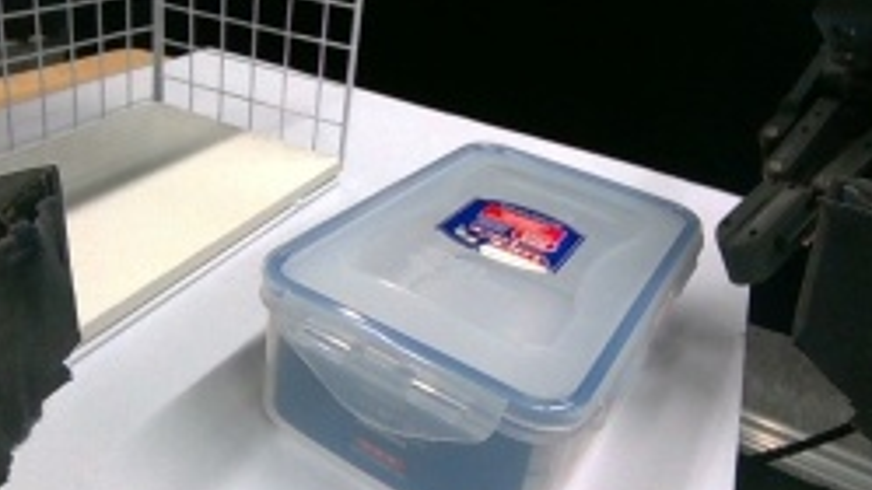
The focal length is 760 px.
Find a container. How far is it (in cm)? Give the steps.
Pixel: (488, 316)
Edges: (326, 222), (615, 400)
Span in pixels = sqrt((615 - 326)**2 + (400 - 222)**2) = 339 px
True span ~ 12.3 cm
Distance from the camera = focal length * true span / span in pixels = 760 * 12.3 / 339 = 27.6 cm
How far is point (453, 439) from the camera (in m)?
0.236
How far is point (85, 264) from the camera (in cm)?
35.1
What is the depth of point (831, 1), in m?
0.300
